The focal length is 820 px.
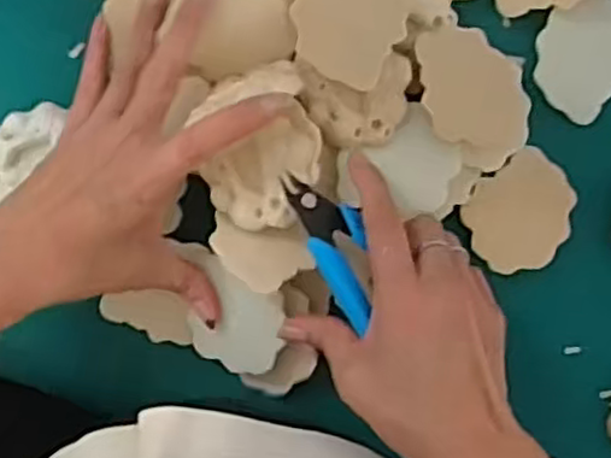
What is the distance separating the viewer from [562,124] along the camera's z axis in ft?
1.49

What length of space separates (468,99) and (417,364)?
145 millimetres

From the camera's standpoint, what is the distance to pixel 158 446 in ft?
1.23

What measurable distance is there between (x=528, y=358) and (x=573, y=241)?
0.237ft

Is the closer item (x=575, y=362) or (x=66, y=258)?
(x=66, y=258)

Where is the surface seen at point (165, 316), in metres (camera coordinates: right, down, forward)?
(-0.077, 0.048, 0.451)

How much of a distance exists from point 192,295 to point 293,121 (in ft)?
0.35

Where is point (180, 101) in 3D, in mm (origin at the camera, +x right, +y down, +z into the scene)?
(-65, -66, 427)

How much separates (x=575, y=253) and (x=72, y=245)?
27.2 cm

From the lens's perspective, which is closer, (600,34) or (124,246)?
(124,246)

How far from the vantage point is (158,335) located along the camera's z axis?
454 mm

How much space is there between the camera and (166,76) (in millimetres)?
398

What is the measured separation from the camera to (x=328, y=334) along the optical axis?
411mm

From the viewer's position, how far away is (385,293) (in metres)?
0.39

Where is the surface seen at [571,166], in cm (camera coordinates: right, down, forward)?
(14.8, -3.4, 45.7)

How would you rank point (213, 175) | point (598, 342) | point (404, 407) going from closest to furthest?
point (404, 407), point (213, 175), point (598, 342)

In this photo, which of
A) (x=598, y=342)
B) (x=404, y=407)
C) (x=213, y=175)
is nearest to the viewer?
(x=404, y=407)

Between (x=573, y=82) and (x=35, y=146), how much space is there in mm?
293

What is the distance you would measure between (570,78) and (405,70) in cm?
9.8

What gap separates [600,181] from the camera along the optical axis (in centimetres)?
45.9

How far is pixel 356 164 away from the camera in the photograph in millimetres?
407

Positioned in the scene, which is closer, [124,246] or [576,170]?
[124,246]

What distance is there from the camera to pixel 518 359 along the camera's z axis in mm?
475
